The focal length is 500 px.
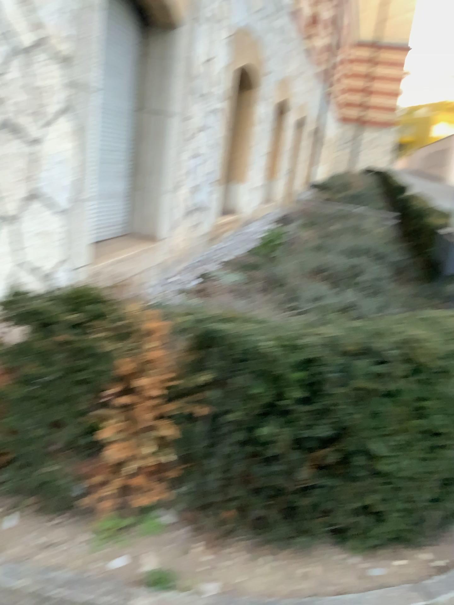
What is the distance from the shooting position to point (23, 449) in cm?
165

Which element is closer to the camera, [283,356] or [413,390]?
[283,356]

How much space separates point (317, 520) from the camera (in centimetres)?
180

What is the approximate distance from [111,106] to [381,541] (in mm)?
2900

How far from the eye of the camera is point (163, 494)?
182 centimetres

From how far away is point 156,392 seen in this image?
68.2 inches

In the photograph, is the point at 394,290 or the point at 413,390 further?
the point at 394,290

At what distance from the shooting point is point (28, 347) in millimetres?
1627

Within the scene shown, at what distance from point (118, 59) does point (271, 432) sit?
2.76 meters

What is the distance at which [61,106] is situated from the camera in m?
2.63

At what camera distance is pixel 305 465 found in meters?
1.69

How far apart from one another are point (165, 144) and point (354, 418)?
11.4 ft

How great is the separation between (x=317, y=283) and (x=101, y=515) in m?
2.83

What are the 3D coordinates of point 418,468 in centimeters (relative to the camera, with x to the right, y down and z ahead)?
(65, 58, 167)

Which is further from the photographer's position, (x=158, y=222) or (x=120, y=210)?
(x=158, y=222)

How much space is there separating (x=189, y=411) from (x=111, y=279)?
1.87m

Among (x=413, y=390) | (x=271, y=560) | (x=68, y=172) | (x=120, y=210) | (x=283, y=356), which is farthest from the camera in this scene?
(x=120, y=210)

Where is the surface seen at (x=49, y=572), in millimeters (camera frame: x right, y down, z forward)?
(-565, 884, 1596)

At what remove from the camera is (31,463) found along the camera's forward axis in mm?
1669

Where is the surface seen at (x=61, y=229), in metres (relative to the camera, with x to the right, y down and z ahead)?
(-0.95, -0.38, 2.86)

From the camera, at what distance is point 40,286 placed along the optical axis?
271 centimetres

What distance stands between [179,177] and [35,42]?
2276mm

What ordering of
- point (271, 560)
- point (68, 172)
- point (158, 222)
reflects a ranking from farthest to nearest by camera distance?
point (158, 222) > point (68, 172) > point (271, 560)
